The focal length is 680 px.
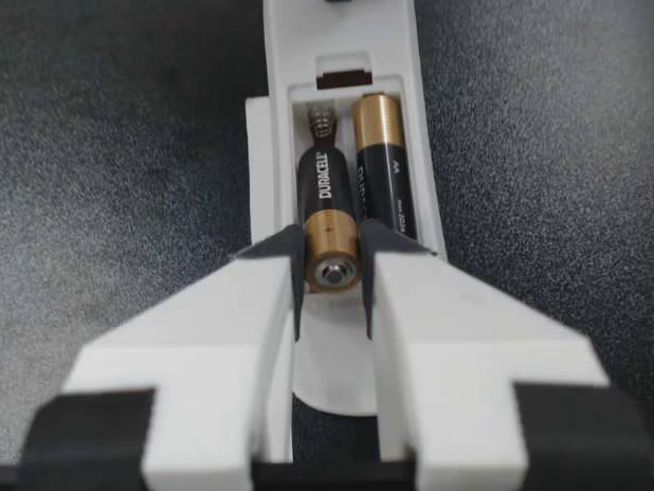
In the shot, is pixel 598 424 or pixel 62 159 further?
pixel 62 159

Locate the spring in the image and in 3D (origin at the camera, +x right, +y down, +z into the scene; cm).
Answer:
(320, 120), at (-0.2, -3.6, 19.4)

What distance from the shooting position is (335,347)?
0.549 ft

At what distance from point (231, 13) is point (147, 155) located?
5.9 cm

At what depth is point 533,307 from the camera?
0.190m

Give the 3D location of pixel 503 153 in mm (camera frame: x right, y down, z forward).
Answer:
(54, -28, 206)

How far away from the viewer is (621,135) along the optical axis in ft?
0.675

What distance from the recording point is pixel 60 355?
19.3 centimetres

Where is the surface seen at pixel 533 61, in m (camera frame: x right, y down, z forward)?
(0.066, -0.059, 0.216)

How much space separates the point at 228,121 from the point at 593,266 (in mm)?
119

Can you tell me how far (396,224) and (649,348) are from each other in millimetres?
78

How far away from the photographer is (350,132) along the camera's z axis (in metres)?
0.195

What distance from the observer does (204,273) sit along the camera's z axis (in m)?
0.199

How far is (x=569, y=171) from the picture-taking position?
203 mm

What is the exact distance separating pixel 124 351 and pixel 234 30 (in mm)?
180

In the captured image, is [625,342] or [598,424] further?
[625,342]

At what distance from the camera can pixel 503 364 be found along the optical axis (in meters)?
0.065

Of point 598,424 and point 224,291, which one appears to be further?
point 224,291
